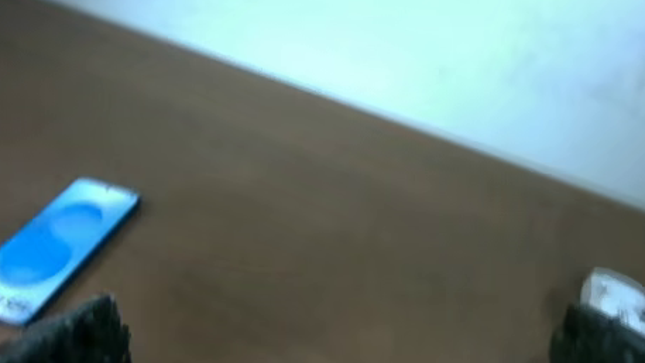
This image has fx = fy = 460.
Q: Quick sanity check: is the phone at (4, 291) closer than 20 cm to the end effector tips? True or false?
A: false
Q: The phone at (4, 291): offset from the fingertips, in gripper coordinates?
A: left 27.5 cm / down 18.0 cm / forward 21.3 cm
